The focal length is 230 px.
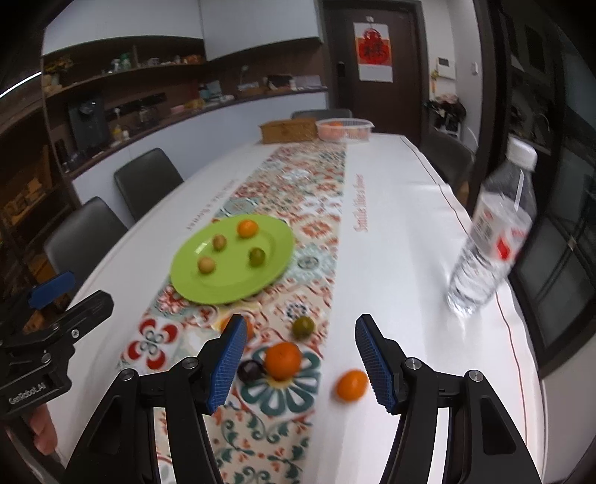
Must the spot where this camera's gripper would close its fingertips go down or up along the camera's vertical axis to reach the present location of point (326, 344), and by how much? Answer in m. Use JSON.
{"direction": "down", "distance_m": 0.065}

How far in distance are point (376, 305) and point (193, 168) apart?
1.57 m

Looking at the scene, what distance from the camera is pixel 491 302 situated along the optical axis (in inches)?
9.78

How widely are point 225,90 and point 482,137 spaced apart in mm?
2377

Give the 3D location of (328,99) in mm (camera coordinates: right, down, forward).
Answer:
(234, -1356, 1641)

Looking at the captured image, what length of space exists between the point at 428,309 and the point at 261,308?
0.734 ft

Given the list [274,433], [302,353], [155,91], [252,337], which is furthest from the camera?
[155,91]

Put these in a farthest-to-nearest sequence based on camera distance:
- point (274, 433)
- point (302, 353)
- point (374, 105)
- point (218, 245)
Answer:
point (374, 105)
point (218, 245)
point (302, 353)
point (274, 433)

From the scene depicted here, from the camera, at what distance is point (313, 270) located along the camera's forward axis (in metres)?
0.34

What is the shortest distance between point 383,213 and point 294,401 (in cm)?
37.6

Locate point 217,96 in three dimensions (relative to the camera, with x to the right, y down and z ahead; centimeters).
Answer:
(-86.4, -164.3, 181.7)

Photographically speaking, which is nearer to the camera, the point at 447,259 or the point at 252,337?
the point at 252,337

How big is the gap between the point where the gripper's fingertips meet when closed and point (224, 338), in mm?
50

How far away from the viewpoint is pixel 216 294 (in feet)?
0.99

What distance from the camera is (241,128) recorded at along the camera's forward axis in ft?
5.95

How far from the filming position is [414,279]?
1.000 ft

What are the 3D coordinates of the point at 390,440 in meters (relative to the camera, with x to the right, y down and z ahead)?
(0.085, 0.177, 0.155)

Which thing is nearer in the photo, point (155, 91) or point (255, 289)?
point (255, 289)

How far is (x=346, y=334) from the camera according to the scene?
0.26 metres

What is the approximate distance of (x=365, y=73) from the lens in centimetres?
164.3

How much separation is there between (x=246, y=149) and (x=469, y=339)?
3.581 ft

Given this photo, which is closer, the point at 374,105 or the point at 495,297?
the point at 495,297

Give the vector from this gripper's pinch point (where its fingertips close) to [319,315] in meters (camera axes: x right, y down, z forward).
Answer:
(0.022, 0.038, 0.151)

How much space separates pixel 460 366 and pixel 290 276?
0.26 metres

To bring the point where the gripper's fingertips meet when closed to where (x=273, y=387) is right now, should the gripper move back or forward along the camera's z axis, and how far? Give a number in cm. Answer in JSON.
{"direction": "forward", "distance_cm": 8.5}

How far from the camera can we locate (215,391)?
0.07m

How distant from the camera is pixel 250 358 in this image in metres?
0.24
